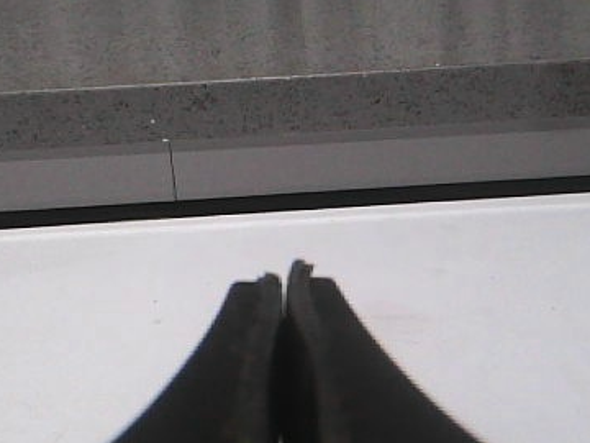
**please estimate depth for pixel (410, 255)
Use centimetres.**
49 cm

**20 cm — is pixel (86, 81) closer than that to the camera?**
no

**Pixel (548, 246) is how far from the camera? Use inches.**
19 in

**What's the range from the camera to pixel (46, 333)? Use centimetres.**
44 cm

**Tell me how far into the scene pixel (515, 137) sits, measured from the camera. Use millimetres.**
531 mm

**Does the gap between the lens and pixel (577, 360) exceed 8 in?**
yes

